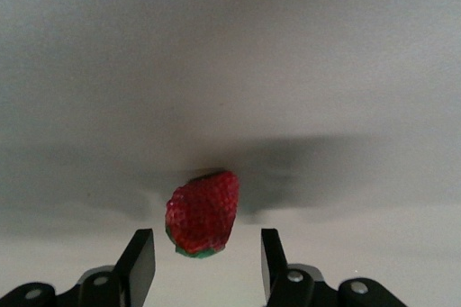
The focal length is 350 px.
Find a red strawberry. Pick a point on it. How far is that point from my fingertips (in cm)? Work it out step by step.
Where the fingertips would meet: at (207, 245), depth ≈ 16.4 cm
Red strawberry: at (201, 209), depth ≈ 14.2 cm
Ahead = object depth - fingertip depth = 14.2 - 16.4 = -2.2 cm
Right of the fingertips ≈ -0.1 cm
Down from the fingertips ≈ -2.3 cm
Total distance = sqrt(ahead^2 + right^2 + down^2) = sqrt((-2.2)^2 + (-0.1)^2 + (-2.3)^2) = 3.2 cm
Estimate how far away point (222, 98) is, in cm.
13.1
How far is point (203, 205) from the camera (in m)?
0.14
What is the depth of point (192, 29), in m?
0.11
